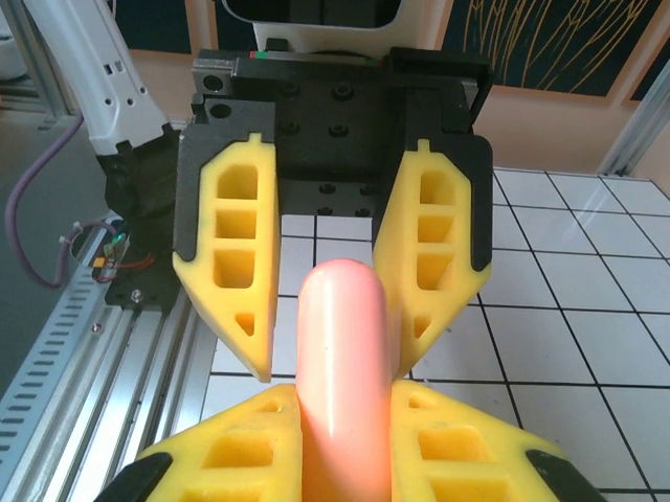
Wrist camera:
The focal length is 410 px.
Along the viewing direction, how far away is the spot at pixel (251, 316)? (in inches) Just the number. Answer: 4.2
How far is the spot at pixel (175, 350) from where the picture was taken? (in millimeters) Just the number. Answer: 414
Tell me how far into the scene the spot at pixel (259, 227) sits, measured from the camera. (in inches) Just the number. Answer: 4.3
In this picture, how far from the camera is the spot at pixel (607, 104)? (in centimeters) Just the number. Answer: 71.8
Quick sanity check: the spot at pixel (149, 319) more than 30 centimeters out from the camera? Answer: Yes
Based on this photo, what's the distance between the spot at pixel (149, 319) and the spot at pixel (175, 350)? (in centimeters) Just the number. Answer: 4.9
